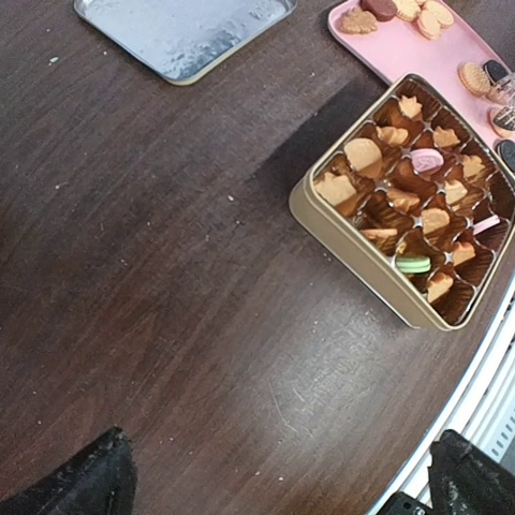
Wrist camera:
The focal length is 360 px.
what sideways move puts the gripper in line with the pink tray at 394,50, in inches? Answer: right 5.1 inches
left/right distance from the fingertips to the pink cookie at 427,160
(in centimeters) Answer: right 13.1 centimeters
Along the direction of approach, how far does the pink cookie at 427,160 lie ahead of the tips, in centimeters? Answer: 25.2 centimeters
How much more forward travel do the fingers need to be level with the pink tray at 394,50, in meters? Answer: 0.369 meters
